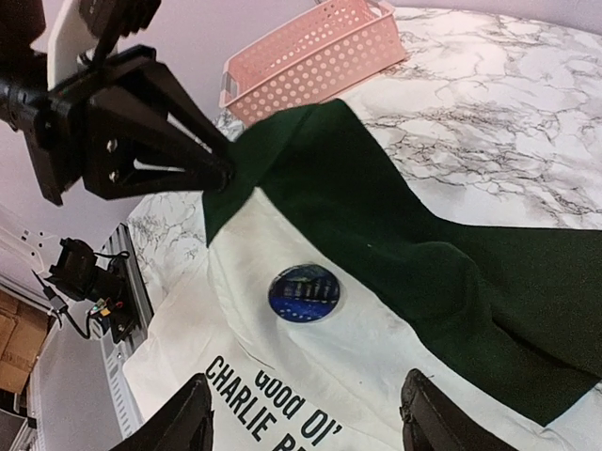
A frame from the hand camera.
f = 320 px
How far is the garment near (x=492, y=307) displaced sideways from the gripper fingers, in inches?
5.5 inches right
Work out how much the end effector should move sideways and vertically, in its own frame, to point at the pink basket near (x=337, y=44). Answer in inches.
1.9 inches right, 5.8 inches up
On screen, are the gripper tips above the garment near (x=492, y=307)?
no
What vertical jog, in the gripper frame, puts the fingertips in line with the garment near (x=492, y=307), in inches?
2.1 inches down
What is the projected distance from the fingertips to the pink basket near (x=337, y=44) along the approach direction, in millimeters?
around 397 millimeters
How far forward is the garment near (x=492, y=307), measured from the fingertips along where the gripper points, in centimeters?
around 9.5 centimeters
